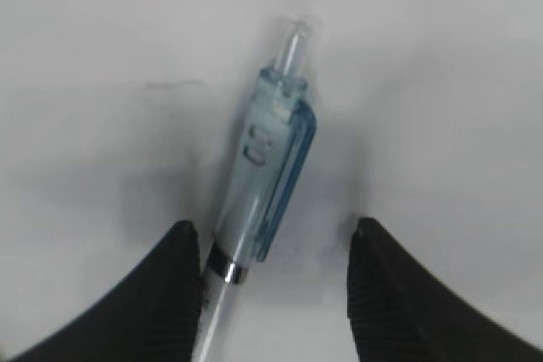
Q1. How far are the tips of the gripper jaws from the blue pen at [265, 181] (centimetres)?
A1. 2 cm

